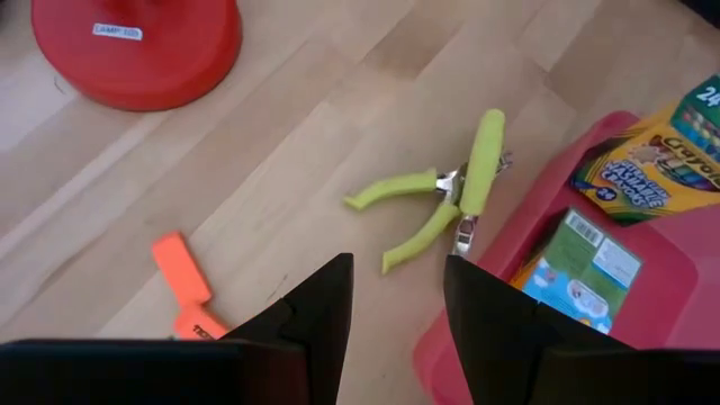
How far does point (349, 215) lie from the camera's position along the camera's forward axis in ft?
0.960

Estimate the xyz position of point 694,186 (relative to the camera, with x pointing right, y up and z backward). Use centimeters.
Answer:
(23.2, 1.4, -25.2)

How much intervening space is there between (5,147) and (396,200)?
0.968ft

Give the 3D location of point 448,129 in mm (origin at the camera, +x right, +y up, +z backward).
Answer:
(75, 68, -324)

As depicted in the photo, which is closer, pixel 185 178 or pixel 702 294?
pixel 185 178

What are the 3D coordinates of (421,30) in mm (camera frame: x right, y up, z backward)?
(55, 166, -344)

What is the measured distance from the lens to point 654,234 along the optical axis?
328 mm

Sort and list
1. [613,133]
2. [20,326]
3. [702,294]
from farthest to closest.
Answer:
[702,294]
[613,133]
[20,326]

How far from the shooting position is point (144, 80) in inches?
10.50

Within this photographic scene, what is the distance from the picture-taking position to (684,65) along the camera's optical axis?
15.10 inches

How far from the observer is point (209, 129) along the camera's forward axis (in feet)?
0.956

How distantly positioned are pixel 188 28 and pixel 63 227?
0.174m

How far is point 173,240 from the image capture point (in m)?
0.258

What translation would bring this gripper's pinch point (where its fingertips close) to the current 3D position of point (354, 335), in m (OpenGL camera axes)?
(-0.016, -0.078, -0.163)

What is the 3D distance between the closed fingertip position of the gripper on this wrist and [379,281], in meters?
0.179

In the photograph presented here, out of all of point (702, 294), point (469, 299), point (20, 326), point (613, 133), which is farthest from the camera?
point (702, 294)

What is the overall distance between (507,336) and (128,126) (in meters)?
0.313

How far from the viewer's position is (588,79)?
36.1 centimetres

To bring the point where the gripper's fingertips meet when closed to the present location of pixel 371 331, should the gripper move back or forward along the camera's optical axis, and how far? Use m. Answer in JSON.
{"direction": "forward", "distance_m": 0.165}

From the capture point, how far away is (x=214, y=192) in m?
0.281

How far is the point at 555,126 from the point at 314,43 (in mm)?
236

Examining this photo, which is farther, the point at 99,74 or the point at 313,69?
the point at 313,69

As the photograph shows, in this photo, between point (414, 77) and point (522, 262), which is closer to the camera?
point (522, 262)

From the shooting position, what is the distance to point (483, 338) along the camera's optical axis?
7.8cm

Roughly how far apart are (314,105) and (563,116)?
0.235m

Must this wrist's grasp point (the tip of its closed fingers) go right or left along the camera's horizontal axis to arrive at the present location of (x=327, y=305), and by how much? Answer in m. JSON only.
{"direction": "left", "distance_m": 0.017}

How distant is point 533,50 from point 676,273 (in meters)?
0.246
